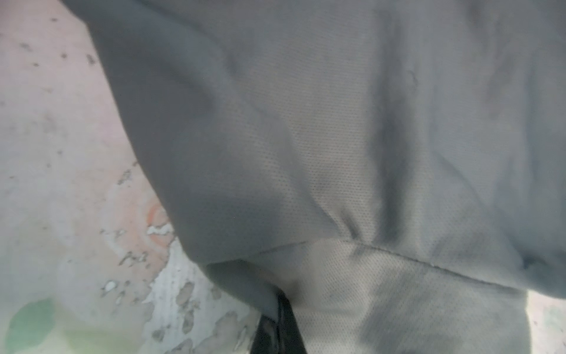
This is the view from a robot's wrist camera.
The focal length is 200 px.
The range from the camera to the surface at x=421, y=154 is 8.7 cm.
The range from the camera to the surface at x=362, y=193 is 8.9 cm.
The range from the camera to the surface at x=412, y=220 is 8.7 cm.
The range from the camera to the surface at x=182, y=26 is 8.1 cm.
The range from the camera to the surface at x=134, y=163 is 8.5 cm.
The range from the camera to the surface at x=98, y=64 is 8.1 cm.
